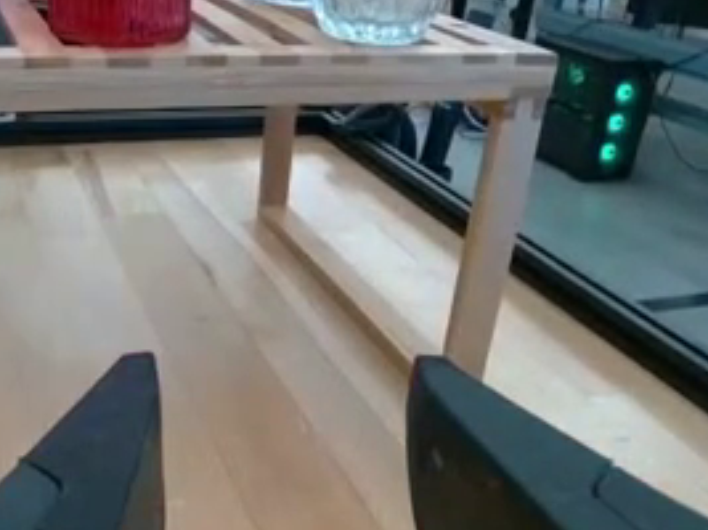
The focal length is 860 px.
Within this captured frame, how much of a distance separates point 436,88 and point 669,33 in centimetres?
404.7

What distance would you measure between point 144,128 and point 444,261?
1.062ft

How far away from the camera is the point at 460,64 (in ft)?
1.109

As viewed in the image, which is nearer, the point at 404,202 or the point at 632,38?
the point at 404,202

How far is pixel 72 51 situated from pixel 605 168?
12.487ft

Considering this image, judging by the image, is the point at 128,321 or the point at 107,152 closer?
the point at 128,321

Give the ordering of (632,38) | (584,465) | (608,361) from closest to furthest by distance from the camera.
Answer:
(584,465) < (608,361) < (632,38)

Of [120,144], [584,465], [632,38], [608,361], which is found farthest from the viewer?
[632,38]

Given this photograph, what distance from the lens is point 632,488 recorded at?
0.076 metres

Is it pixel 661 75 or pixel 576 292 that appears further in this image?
pixel 661 75

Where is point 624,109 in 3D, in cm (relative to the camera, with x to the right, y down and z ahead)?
(109.1, -64.2, 379.5)

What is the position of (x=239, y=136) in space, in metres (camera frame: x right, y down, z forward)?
(-0.106, -0.117, 0.777)

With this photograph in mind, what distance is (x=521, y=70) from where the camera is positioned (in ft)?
1.150

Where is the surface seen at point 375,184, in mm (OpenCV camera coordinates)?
(14, -65, 700)

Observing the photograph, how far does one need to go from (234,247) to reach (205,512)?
25.1 cm

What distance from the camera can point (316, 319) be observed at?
0.467 metres

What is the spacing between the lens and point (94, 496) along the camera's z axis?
6.6cm

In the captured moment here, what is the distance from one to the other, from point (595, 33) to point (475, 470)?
13.841 feet

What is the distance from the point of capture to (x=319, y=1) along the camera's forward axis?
1.109 ft

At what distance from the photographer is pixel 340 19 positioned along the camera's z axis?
0.336 m

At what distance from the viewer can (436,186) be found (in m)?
0.666

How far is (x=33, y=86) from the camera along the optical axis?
0.265 metres

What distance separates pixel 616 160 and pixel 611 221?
1.876ft
